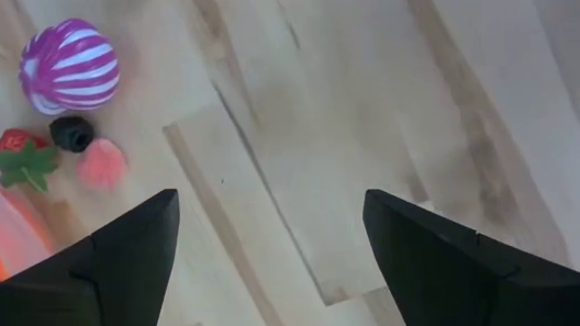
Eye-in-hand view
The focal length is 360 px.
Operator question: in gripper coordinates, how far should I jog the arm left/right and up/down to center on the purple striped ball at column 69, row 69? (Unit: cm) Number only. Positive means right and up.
[-10.3, 2.7]
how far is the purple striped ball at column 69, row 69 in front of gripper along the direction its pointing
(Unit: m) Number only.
0.090
